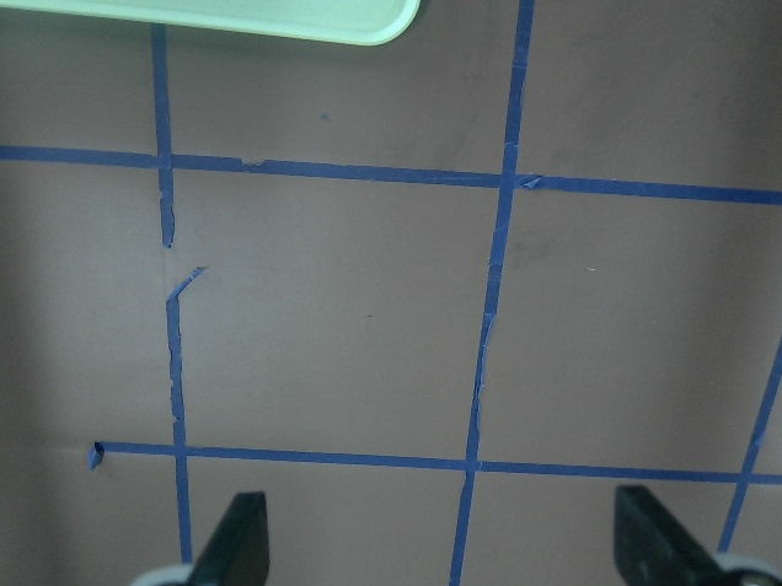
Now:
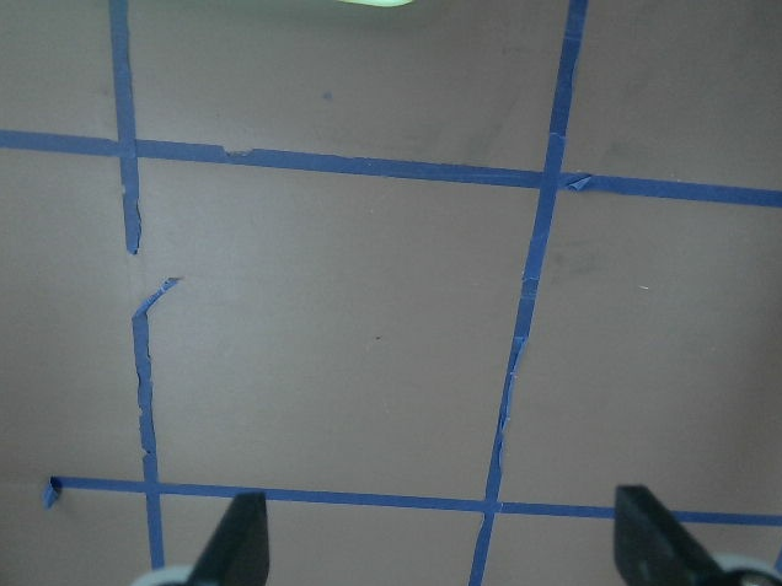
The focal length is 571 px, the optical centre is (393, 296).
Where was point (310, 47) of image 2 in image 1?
[310, 78]
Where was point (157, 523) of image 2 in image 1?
[185, 483]
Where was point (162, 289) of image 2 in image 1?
[191, 276]
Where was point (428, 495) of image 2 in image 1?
[416, 455]
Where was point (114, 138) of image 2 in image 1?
[154, 153]
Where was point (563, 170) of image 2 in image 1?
[518, 172]
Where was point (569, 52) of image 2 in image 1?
[518, 77]
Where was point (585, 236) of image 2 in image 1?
[539, 227]
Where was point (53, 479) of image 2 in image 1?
[96, 444]
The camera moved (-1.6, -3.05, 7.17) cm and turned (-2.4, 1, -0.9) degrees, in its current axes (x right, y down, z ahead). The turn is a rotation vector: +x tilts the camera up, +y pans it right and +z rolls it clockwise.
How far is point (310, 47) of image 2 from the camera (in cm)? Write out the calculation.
In image 1: (310, 78)
Lens distortion: small
With the camera's turn undone = (310, 78) rotated by (2.4, -1, 0.9) degrees = (302, 48)
Parallax in x = 302 − 310 = -8 px, too small to triangulate
Depth ≈ 30.7 cm
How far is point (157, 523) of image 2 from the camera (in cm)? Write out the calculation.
In image 1: (185, 483)
Lens distortion: small
With the camera's turn undone = (185, 483) rotated by (2.4, -1, 0.9) degrees = (174, 455)
Parallax in y = 455 − 523 = -68 px
Pixels from centre = 455 − 296 = 159 px
Depth = (focal length × move down − pixels from centre × move ahead) / parallax = (571 × (-3.05) − 159 × 7.17) / (-68) = (-1741.55 − 1140.03) / (-68) = -2881.58 / (-68) = 42.4 cm
